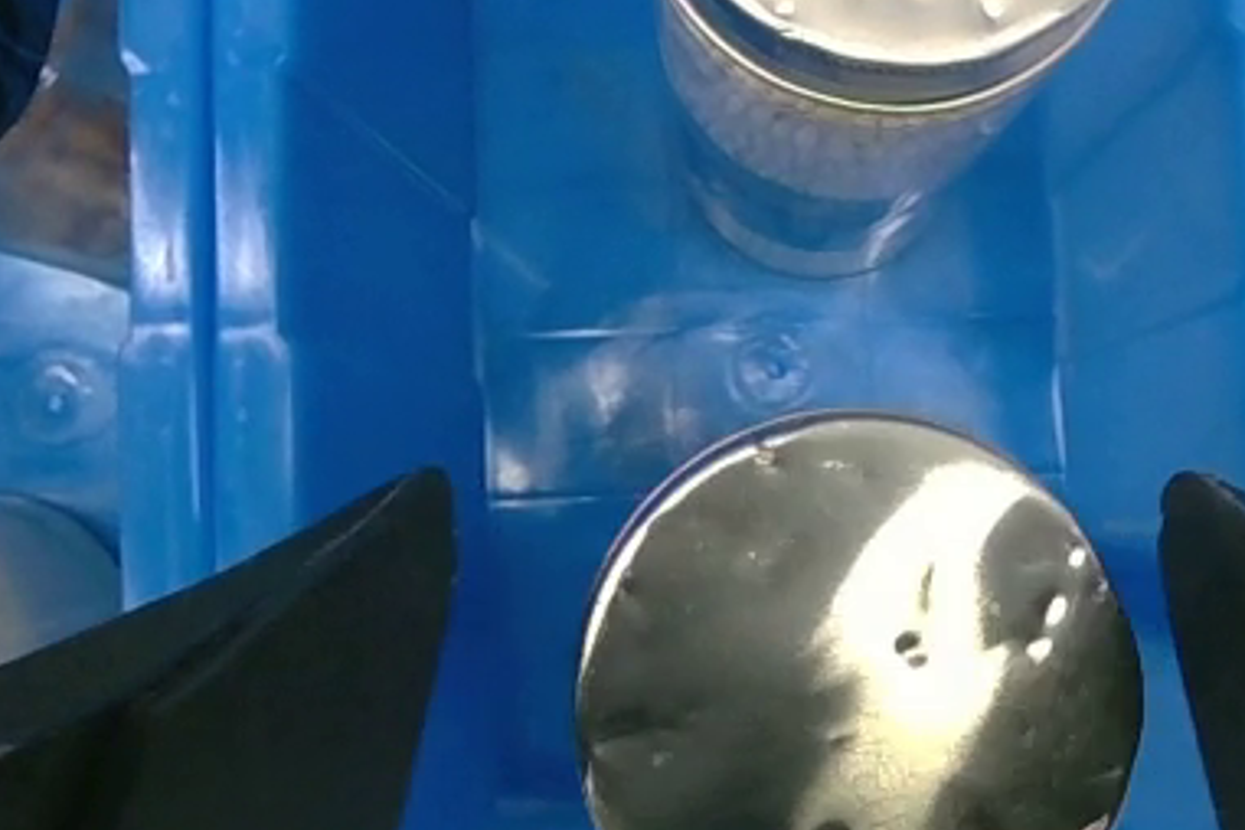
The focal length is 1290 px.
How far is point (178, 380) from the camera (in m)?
0.165
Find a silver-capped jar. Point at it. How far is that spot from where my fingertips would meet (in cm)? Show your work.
Where the fingertips would meet: pixel (804, 505), depth ≈ 14.9 cm
Silver-capped jar: pixel (861, 697), depth ≈ 12.5 cm
Forward = object depth - fingertip depth = 12.5 - 14.9 = -2.4 cm
Right of the fingertips ≈ 0.6 cm
Down from the fingertips ≈ 1.6 cm
Distance = √(forward² + right² + down²) = √((-2.4)² + 0.6² + 1.6²) = 2.9 cm
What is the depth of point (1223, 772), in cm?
12.6
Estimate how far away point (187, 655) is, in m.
0.092
